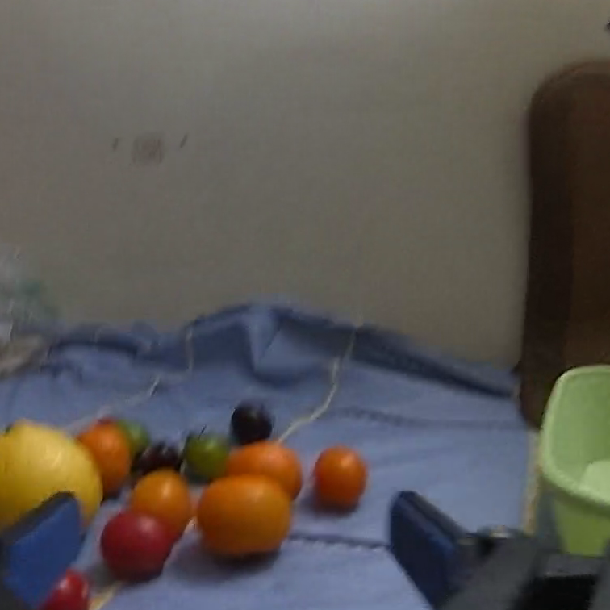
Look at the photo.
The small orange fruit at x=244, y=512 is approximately 1.6 in in width.
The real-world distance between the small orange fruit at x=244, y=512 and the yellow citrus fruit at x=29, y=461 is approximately 3.9 in.
